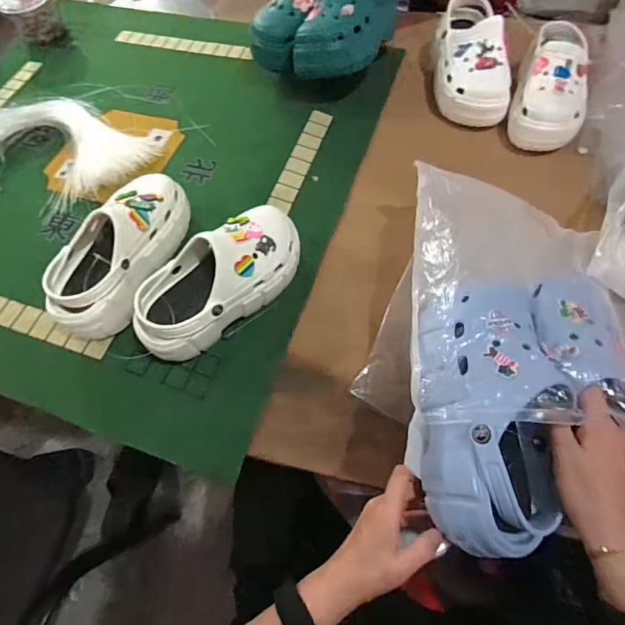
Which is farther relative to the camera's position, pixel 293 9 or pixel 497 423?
pixel 293 9

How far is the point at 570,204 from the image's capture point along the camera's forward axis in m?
0.618

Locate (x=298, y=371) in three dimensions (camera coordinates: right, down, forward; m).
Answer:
(-0.018, 0.078, 0.540)

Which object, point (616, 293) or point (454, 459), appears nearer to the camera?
point (454, 459)

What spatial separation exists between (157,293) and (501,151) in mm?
574

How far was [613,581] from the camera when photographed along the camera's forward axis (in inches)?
12.35

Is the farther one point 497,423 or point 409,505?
point 409,505

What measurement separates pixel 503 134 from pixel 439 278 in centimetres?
39.2

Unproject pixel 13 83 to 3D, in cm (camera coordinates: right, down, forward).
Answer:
(-59.7, -45.8, 82.8)

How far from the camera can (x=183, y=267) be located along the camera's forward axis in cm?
53.5

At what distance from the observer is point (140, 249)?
1.800 feet

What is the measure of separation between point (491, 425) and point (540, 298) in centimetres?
16.8

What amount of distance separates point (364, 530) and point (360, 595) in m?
0.051

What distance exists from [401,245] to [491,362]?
264 millimetres

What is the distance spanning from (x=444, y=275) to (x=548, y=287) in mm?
113

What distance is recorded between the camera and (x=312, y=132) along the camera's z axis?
0.712 metres

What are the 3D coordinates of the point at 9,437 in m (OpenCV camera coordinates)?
(-0.845, 0.350, 1.158)

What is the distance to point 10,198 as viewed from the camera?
0.710 meters

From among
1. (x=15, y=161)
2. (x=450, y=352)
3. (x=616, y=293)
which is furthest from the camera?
(x=15, y=161)

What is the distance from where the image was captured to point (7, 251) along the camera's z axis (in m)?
0.725

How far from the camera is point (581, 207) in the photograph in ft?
2.007

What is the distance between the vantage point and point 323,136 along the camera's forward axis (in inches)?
28.00

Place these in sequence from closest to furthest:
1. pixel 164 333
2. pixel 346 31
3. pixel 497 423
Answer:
pixel 497 423
pixel 164 333
pixel 346 31
